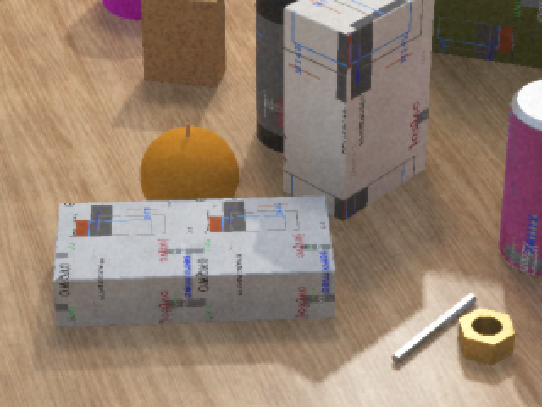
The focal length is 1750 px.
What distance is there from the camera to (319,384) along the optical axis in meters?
1.090

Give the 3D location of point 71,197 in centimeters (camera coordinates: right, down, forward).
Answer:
(-14.3, -0.4, 126.0)

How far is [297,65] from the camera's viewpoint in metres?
1.196

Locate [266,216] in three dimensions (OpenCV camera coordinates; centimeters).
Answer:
(-0.3, 0.8, 117.3)

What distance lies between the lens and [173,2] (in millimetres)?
1350

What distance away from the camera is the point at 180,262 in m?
1.131

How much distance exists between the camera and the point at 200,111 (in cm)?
135.8

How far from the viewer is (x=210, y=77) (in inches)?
54.39

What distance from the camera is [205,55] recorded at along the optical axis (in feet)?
4.498

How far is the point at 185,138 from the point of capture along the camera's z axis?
3.955 feet

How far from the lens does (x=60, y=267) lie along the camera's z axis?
1127mm
